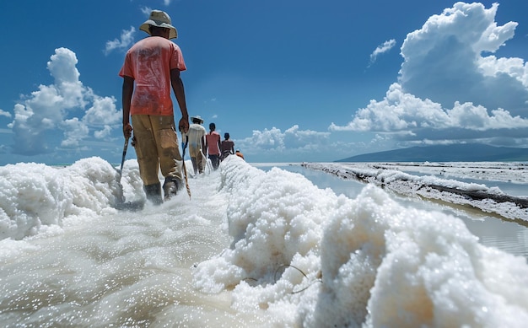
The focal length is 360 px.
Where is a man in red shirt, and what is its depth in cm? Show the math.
Position in the image: (154, 104)
Edge pixels: (153, 10), (158, 202)
Size in pixels = √((158 − 153)² + (202 − 10)²) = 192 px
Actual size ≈ 175.1 cm
Distance = focal length × actual size / size in pixels = 360 × 175.1 / 192 = 328.3 cm
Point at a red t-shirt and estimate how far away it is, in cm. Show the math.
Position in the image: (152, 74)
Edge pixels: (148, 114), (155, 36)
Size in pixels = √((155 − 148)² + (114 − 36)²) = 78 px
Actual size ≈ 69.1 cm
Distance = focal length × actual size / size in pixels = 360 × 69.1 / 78 = 318.9 cm
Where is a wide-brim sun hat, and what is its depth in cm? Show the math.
Position in the image: (159, 23)
Edge pixels: (147, 19), (177, 31)
Size in pixels = √((177 − 147)² + (31 − 19)²) = 32 px
Actual size ≈ 31.4 cm
Distance = focal length × actual size / size in pixels = 360 × 31.4 / 32 = 353.2 cm
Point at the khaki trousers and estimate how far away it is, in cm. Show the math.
Position in the image: (156, 147)
Edge pixels: (148, 115), (158, 182)
Size in pixels = √((158 − 148)² + (182 − 115)²) = 68 px
Actual size ≈ 62.8 cm
Distance = focal length × actual size / size in pixels = 360 × 62.8 / 68 = 332.5 cm
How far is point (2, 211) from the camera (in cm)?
190.1
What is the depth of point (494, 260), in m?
0.984
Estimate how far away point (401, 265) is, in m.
0.977
